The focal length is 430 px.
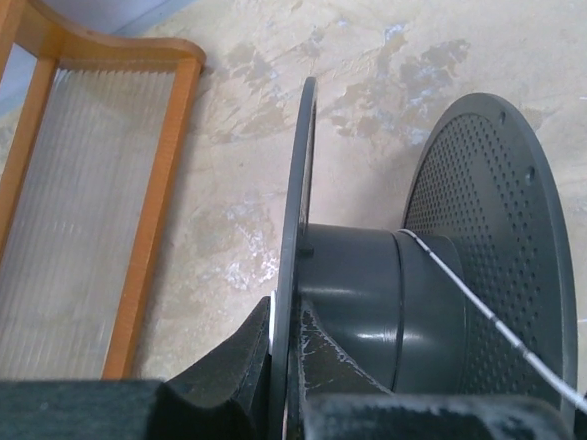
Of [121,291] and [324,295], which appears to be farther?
[121,291]

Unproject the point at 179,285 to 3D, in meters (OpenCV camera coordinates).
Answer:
(-0.098, 0.057, 0.372)

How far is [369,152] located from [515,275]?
242mm

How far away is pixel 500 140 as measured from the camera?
0.443ft

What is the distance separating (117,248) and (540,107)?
0.374 meters

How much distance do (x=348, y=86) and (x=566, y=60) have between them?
0.168 metres

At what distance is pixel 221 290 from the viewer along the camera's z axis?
1.181ft

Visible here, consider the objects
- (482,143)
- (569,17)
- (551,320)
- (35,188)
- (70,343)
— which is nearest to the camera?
(551,320)

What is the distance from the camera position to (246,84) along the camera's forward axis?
0.399 m

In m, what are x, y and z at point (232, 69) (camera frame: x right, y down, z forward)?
(-0.057, -0.140, 0.407)

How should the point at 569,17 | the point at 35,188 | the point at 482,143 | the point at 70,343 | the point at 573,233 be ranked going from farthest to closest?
1. the point at 35,188
2. the point at 70,343
3. the point at 569,17
4. the point at 573,233
5. the point at 482,143

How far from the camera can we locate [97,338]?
15.07 inches

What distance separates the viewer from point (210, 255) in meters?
0.370

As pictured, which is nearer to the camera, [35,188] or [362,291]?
[362,291]

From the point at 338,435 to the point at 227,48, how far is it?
429 mm

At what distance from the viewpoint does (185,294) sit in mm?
368

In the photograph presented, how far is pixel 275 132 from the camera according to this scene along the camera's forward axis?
379 mm

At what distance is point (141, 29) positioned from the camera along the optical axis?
1.506ft

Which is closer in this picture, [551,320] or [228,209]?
[551,320]

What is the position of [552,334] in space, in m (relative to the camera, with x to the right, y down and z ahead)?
(0.062, 0.027, 0.099)

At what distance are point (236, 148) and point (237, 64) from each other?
8.4 centimetres

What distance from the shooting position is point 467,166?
0.512ft

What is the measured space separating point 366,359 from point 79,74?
0.446 meters
